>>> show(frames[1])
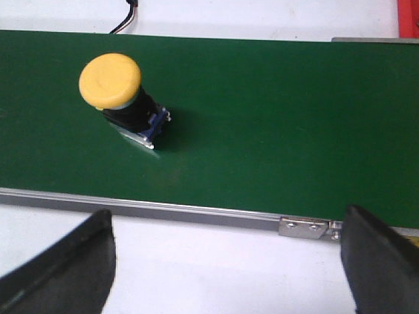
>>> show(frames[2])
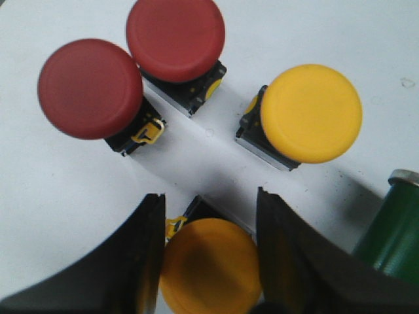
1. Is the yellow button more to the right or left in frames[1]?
Left
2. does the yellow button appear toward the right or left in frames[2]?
Right
